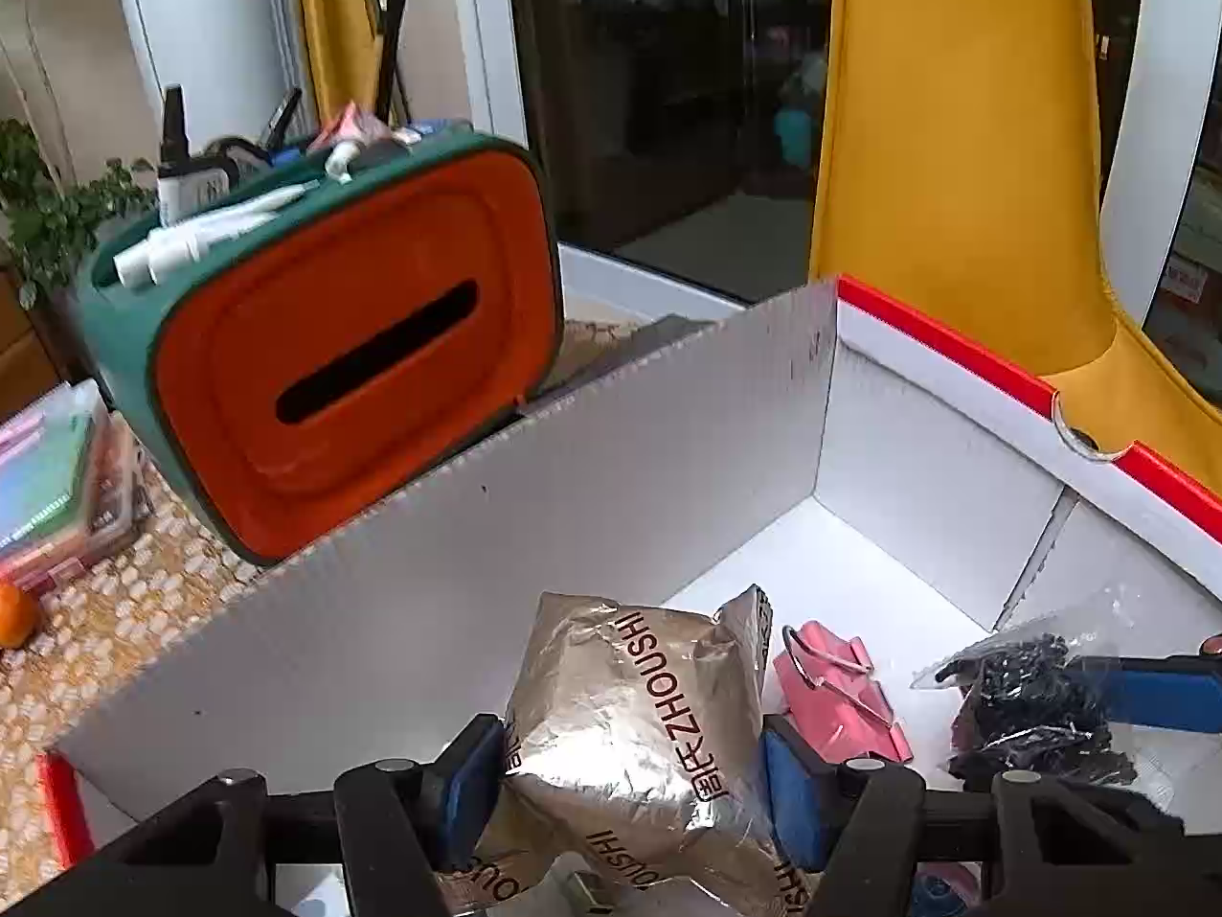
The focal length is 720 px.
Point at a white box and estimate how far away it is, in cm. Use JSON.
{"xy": [829, 448], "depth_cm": 28.1}
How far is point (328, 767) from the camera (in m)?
0.20
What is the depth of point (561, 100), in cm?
128.8
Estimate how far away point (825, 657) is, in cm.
23.1
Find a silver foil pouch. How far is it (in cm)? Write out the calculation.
Location: (633, 708)
Opposite edges: (647, 607), (656, 884)
Size in pixels = sqrt((656 - 647)^2 + (884 - 607)^2) = 277 px
Real size ≈ 5.6 cm
Distance = focal length * real size / size in pixels = 720 * 5.6 / 277 = 14.6 cm
